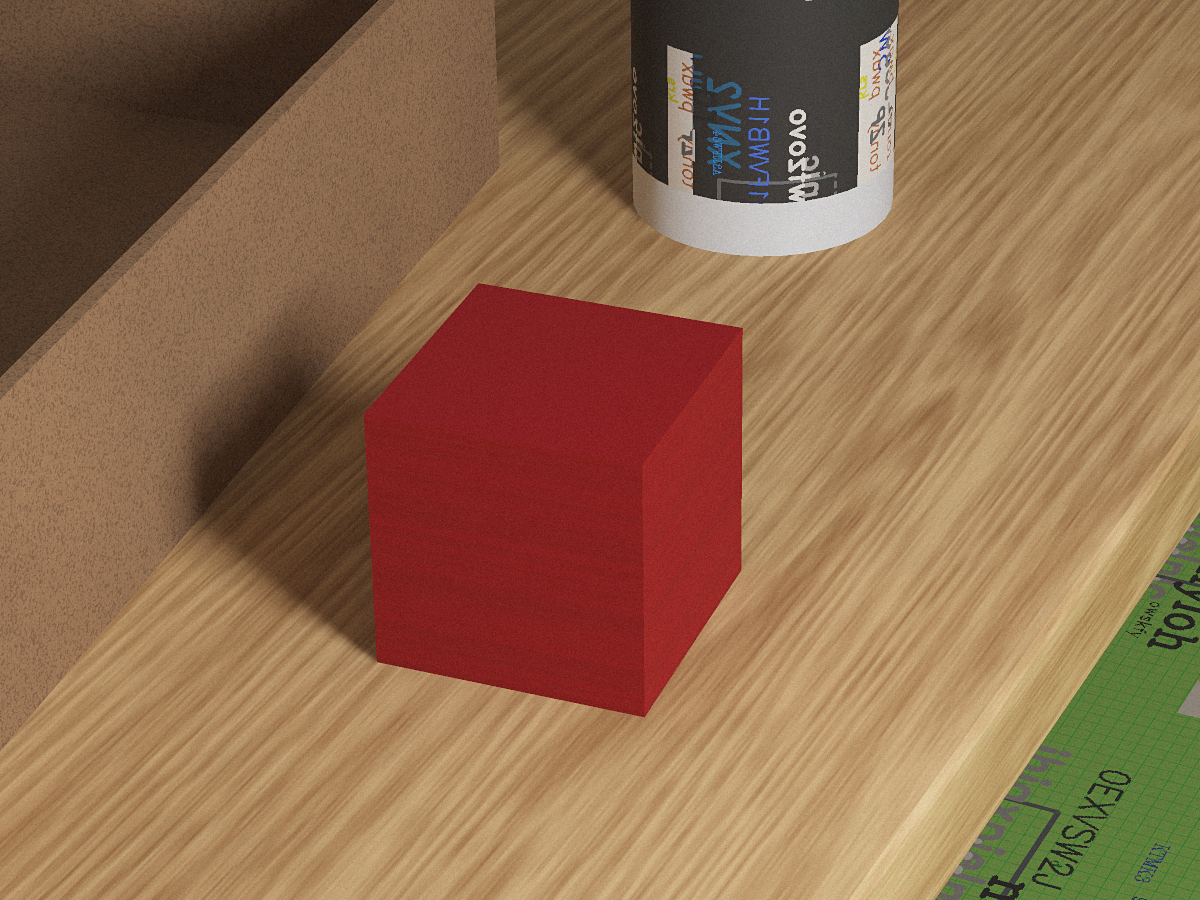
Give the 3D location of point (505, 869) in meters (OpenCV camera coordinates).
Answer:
(-0.018, 0.082, 0.734)

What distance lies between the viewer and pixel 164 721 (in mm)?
780

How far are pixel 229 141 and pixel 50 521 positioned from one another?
0.26 metres

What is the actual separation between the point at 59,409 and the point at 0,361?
14.1 cm

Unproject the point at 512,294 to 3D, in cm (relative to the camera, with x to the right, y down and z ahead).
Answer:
(-1.9, -3.4, 81.1)

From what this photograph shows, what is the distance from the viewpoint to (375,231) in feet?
3.03

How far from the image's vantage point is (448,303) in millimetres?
937

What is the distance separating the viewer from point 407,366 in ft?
2.57

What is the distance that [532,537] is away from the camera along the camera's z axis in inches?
30.17

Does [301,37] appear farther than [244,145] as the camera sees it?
Yes

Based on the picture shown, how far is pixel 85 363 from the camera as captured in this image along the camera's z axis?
30.71 inches

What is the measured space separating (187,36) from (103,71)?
3.0cm

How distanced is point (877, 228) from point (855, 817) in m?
0.26

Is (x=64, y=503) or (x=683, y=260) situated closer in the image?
(x=64, y=503)

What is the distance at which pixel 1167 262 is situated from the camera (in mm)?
951

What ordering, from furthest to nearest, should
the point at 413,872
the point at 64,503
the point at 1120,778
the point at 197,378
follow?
the point at 1120,778
the point at 197,378
the point at 64,503
the point at 413,872

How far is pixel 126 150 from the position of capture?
39.71 inches
